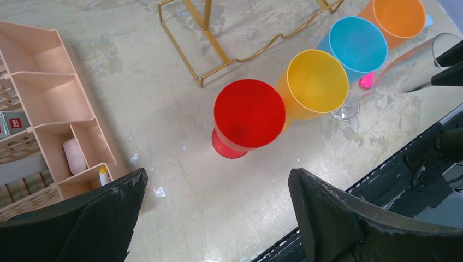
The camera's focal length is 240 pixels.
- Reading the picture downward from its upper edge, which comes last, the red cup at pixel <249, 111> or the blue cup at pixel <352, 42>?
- The red cup
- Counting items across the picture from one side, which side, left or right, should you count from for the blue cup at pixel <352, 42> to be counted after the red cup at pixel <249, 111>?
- Left
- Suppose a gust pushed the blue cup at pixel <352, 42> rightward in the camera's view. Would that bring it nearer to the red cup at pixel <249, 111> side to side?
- No
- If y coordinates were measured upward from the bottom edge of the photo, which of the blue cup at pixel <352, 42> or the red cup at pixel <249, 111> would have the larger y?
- The blue cup
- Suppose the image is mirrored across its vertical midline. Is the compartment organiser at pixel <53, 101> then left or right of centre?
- Right
